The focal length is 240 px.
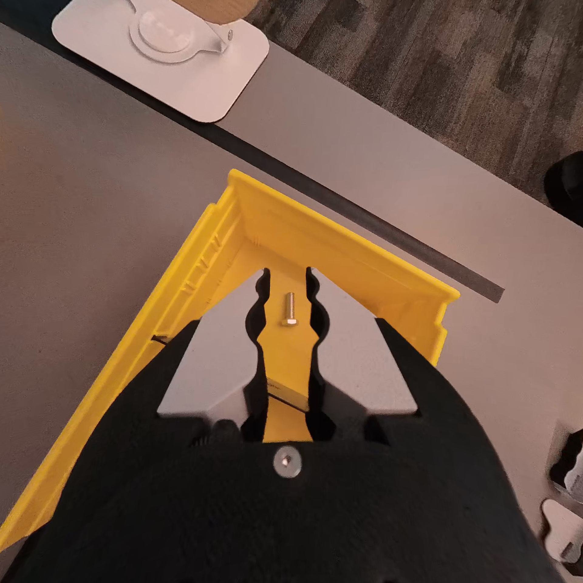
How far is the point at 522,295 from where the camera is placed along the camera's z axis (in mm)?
337

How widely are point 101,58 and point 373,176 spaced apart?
364 mm

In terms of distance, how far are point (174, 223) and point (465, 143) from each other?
1587 millimetres

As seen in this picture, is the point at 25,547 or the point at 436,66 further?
the point at 436,66

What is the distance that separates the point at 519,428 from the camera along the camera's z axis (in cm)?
30.4

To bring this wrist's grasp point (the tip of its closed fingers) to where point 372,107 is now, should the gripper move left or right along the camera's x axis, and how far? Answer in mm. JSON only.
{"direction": "right", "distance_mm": 116}

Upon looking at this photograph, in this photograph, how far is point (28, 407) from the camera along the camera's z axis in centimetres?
23.3

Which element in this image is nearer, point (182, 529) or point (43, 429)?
point (182, 529)

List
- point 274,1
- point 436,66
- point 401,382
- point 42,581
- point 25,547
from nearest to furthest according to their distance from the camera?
point 42,581, point 401,382, point 25,547, point 274,1, point 436,66

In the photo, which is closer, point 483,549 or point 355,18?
point 483,549

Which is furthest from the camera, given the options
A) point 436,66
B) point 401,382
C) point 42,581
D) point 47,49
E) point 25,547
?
point 436,66

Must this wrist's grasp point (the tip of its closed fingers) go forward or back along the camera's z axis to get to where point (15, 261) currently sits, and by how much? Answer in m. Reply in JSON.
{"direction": "forward", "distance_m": 0.098}

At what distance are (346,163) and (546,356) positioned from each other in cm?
37.7

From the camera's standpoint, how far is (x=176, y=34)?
12.04 inches

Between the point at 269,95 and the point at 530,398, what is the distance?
1.717ft

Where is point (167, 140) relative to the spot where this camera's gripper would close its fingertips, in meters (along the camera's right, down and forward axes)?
(-0.148, -0.169, 0.142)

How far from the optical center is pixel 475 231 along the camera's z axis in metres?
0.34

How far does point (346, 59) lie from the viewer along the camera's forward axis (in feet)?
4.10

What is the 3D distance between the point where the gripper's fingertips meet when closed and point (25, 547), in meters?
0.33

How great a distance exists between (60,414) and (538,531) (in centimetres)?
56.1

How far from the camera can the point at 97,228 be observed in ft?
0.88

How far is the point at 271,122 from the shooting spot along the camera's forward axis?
32.0 cm

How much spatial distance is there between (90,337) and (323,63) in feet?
5.20

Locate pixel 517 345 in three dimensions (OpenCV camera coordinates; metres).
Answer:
(0.301, 0.072, 0.325)

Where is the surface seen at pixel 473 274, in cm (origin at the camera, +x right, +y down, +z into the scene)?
(24.5, -2.2, 33.0)

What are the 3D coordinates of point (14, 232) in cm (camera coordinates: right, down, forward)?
(-28.9, -6.2, 25.5)

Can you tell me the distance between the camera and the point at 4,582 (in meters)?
0.21
